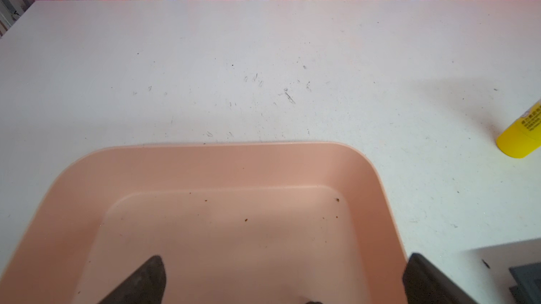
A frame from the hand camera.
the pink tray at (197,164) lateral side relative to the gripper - left
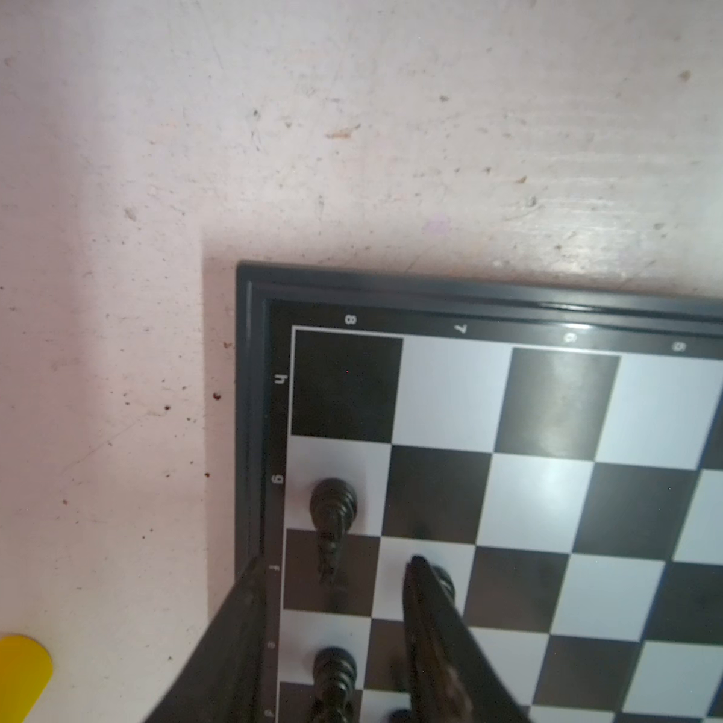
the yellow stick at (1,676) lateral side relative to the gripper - left
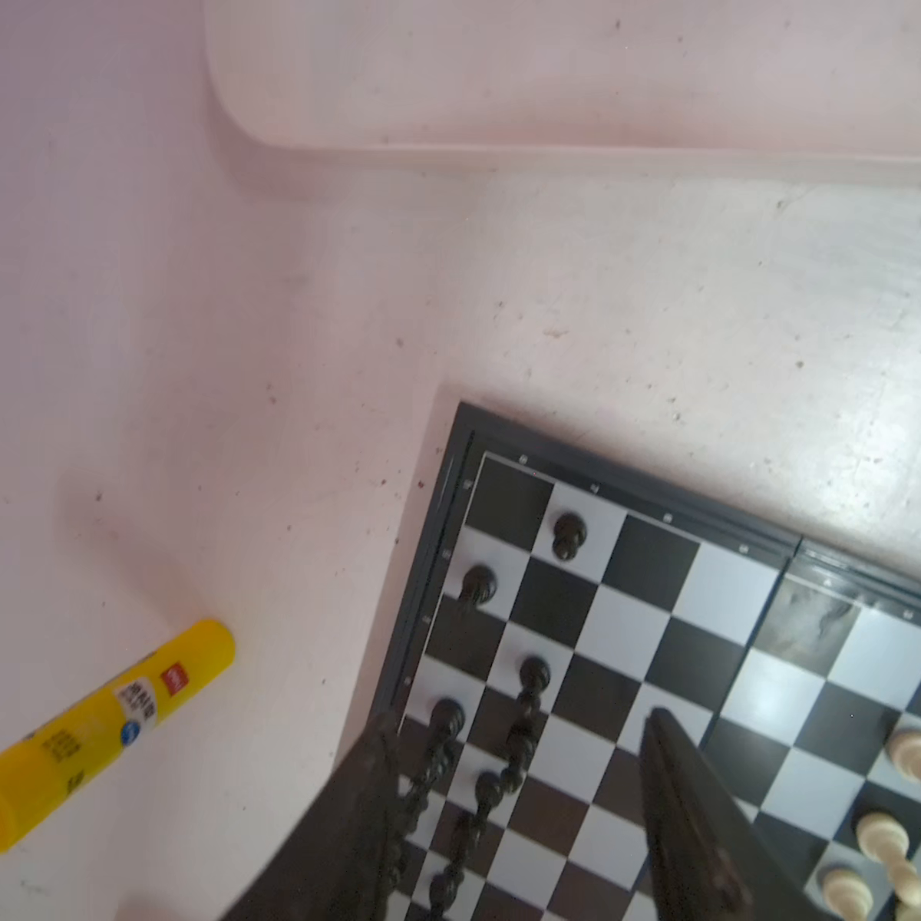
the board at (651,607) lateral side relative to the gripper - right
